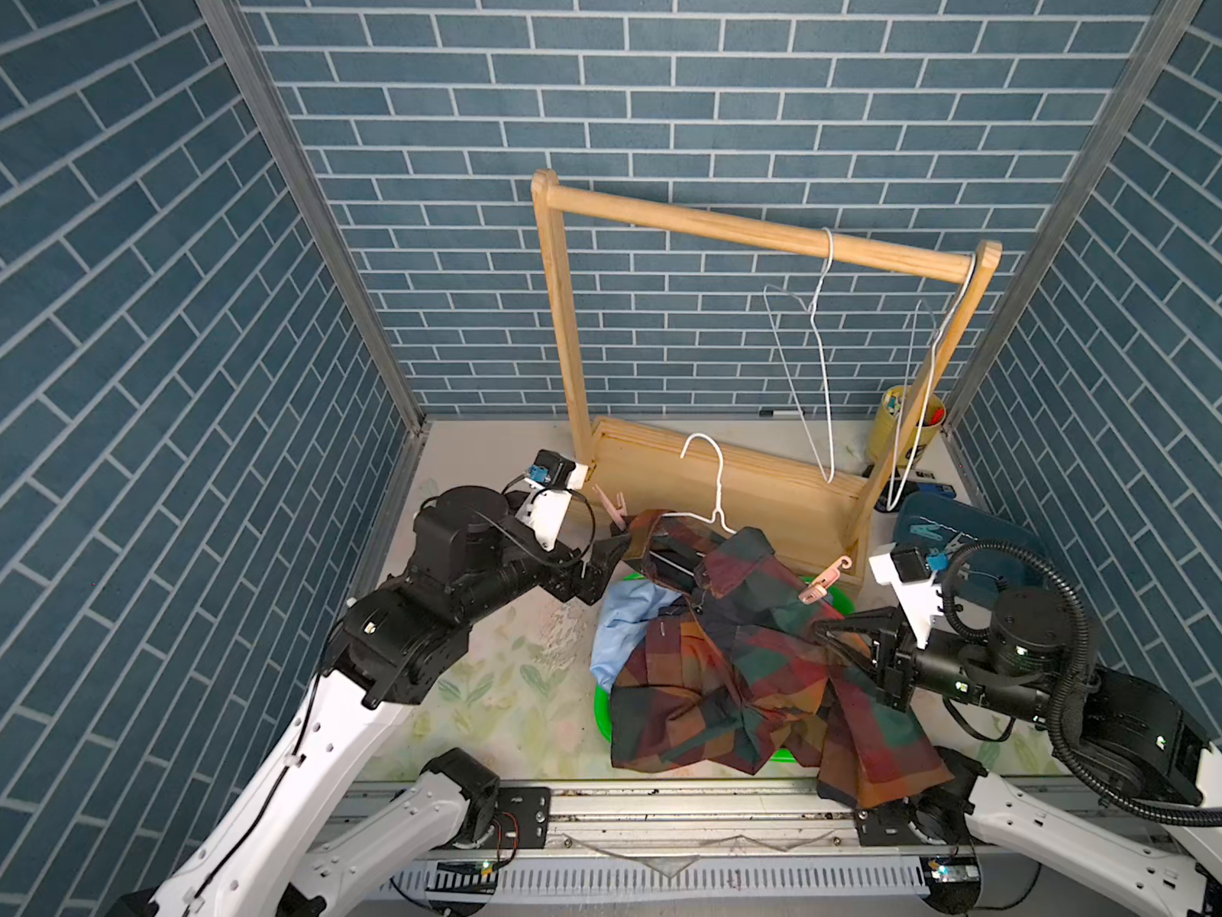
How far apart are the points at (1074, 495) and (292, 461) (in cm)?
123.0
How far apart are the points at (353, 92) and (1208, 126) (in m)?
1.114
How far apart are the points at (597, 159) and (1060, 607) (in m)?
0.819
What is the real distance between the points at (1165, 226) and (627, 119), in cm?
74.1
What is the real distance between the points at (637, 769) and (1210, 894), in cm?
54.8
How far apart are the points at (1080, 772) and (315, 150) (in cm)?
117.7
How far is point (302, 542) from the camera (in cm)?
88.3
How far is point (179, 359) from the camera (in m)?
0.653
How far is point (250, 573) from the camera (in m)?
0.772
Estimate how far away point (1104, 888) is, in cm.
55.2
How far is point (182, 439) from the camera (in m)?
0.659
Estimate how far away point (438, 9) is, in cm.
72.2
